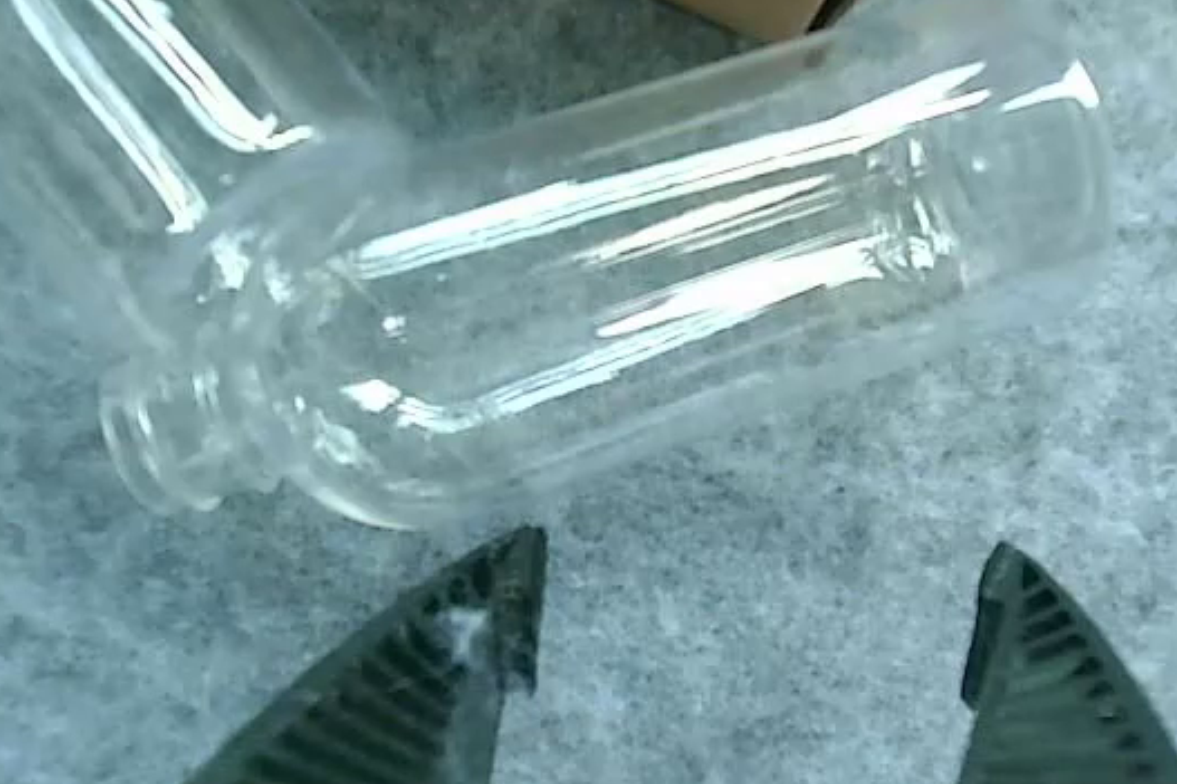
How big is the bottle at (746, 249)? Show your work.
Physical size ≈ 14.2 cm
Edge pixels: (104, 397), (1105, 167)
Size in pixels = sqrt((1105 - 104)^2 + (397 - 167)^2) = 1027 px
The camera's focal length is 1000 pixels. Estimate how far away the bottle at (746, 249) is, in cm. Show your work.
Distance from the camera = focal length * physical size / size in pixels = 1000 * 14.2 / 1027 = 13.8 cm
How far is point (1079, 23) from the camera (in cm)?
15.1
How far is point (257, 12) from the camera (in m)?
0.14
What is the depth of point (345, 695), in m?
0.09
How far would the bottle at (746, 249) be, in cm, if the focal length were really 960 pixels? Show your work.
Distance from the camera = focal length * physical size / size in pixels = 960 * 14.2 / 1027 = 13.3 cm
